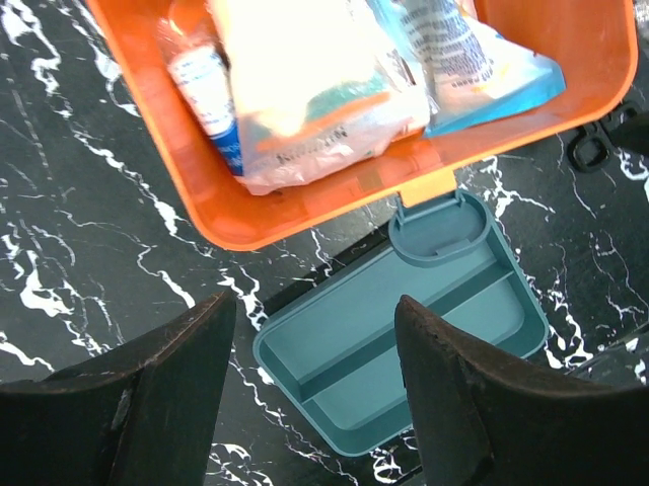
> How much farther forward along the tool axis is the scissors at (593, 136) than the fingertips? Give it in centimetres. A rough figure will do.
19 cm
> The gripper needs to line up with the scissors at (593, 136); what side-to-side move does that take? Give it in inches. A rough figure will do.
right by 9 in
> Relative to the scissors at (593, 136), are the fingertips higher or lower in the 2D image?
lower
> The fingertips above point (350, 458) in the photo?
yes
